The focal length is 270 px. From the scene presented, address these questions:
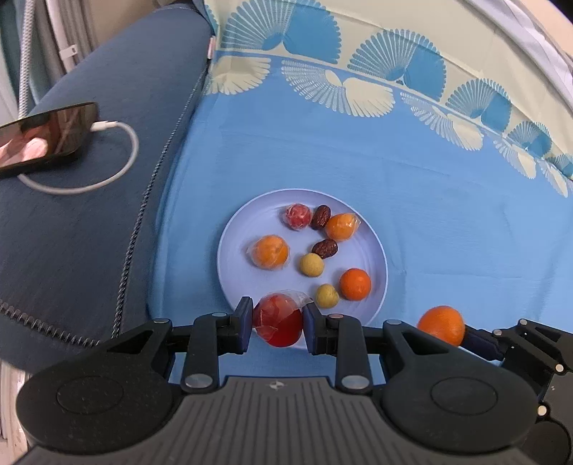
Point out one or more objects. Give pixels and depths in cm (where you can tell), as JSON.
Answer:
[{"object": "phone", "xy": [47, 132]}, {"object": "dark blue cushion", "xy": [90, 233], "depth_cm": 18.1}, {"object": "bare small orange", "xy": [355, 283], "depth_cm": 28.0}, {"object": "wrapped pinkish fruit", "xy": [297, 215], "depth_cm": 31.6}, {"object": "pale blue plate", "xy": [236, 229], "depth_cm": 30.3}, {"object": "white charging cable", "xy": [135, 145]}]

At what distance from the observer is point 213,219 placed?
322 mm

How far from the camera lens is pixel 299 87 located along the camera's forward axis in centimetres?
49.1

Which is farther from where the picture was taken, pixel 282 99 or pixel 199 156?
pixel 282 99

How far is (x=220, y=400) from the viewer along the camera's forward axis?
0.05m

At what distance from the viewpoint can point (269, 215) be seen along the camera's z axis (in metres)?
0.33

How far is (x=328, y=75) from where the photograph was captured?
514mm

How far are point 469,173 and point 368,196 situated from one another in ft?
0.96

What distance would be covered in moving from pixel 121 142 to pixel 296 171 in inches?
9.77

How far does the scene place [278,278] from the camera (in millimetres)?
294

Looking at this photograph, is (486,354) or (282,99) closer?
(486,354)

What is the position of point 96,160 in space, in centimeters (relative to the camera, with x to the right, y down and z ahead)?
(-16.0, -6.9, 18.5)

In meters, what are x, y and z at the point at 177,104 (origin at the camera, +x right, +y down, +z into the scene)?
(-0.152, -0.203, 0.343)

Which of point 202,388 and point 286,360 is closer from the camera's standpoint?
point 202,388

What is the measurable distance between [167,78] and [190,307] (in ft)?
0.99

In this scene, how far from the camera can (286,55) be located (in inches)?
19.08

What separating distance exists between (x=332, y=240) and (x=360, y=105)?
0.35m

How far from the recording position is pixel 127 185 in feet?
0.77
